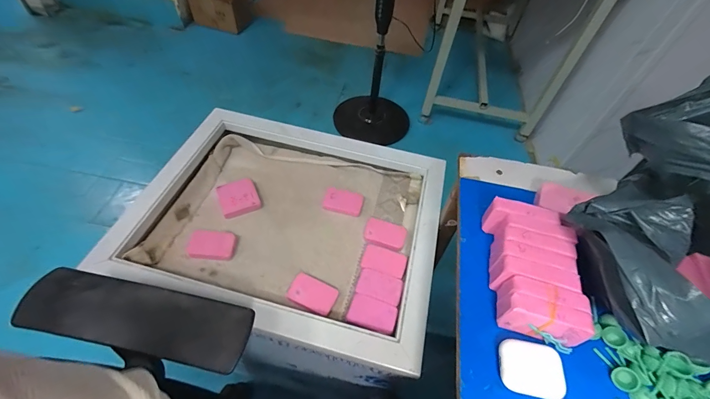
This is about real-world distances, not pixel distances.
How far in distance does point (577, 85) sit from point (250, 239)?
1.45m

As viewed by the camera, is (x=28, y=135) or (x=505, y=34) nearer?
(x=28, y=135)

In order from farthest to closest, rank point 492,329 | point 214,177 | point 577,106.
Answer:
point 577,106 > point 214,177 > point 492,329

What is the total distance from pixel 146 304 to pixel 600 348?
48.3 cm

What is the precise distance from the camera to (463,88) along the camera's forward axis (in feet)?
6.10

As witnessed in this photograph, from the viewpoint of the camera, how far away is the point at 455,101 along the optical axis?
155.2 cm

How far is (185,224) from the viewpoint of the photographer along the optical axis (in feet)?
1.93

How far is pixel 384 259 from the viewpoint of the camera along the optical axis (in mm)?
558

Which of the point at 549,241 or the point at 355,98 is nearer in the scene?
the point at 549,241

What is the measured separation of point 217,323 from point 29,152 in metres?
1.68

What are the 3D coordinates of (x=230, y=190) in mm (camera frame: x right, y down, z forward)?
(-236, -18, 629)

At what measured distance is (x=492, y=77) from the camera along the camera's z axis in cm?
182.6

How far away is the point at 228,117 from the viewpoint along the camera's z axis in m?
0.71

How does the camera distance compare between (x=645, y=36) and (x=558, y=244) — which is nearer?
(x=558, y=244)

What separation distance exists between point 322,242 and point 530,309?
362 mm

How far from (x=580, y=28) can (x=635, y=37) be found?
0.579ft

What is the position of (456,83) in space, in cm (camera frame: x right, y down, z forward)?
(56.9, -65.3, 186.1)

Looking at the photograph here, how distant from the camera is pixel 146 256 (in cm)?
53.3

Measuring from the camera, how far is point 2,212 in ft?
4.24

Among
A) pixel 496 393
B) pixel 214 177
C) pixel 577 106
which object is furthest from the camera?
pixel 577 106

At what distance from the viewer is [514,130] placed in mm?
1633

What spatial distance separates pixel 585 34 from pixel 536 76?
0.56 m

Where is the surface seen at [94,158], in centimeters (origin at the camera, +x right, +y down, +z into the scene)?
(-112.7, -17.6, 143.3)
